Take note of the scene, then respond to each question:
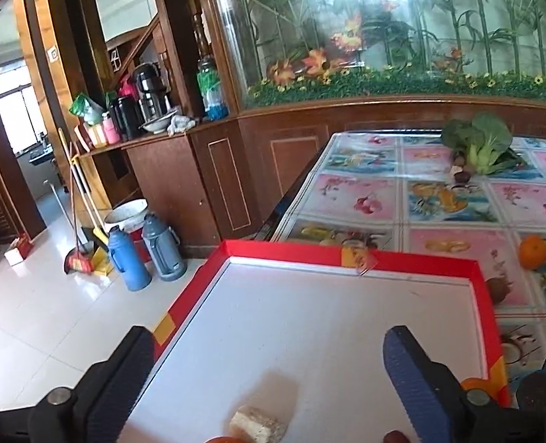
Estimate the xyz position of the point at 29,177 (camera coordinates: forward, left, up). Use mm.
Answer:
(3009, 2847, 577)

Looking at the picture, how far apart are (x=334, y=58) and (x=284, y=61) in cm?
21.6

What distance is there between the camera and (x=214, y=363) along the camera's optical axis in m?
0.226

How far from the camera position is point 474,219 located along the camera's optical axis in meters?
0.343

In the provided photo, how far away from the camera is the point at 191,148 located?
137.4cm

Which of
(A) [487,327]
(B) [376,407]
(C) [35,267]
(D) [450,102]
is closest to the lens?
(B) [376,407]

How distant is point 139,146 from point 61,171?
812 millimetres

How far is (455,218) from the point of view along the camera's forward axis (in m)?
0.353

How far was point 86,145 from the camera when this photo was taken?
5.207ft

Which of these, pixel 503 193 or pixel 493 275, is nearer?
pixel 493 275

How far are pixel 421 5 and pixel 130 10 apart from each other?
446.0 cm

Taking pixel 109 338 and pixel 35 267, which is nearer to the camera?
pixel 109 338

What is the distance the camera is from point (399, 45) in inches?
44.12

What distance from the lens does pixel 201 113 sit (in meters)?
1.440

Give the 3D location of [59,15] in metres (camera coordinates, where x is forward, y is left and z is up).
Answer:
(1.302, 1.228, 1.240)

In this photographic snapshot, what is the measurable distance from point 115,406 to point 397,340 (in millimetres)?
85

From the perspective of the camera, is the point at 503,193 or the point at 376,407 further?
the point at 503,193

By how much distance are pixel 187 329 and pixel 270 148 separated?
125.5 cm

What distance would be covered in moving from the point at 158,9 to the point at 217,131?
685mm

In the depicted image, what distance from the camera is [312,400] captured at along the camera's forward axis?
18.8 cm

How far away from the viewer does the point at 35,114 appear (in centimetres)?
334.6

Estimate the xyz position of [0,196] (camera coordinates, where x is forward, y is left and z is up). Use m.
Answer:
(2.445, 2.773, 0.314)

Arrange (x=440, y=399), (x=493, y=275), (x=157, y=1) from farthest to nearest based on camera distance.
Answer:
(x=157, y=1), (x=493, y=275), (x=440, y=399)
